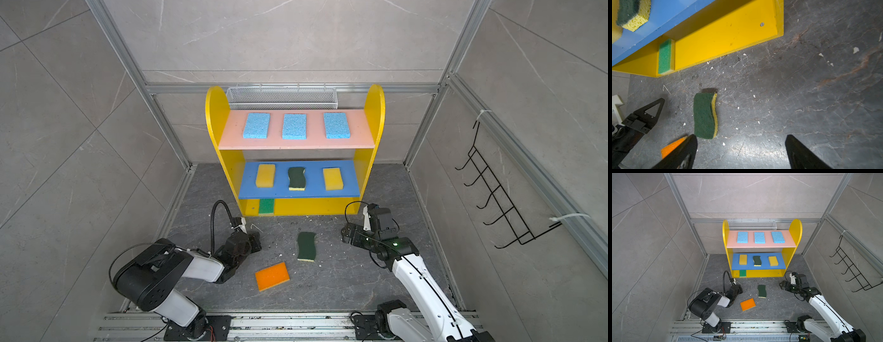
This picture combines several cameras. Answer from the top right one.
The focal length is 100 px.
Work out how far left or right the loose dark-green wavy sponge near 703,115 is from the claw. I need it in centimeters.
I'd say 9.8 cm left.
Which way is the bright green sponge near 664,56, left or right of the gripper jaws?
Confirmed: left.
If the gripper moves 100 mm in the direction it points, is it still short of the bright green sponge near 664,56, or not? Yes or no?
Yes
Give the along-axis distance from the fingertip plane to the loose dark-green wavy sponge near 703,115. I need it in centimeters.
Roughly 13.0 cm ahead of the tips.
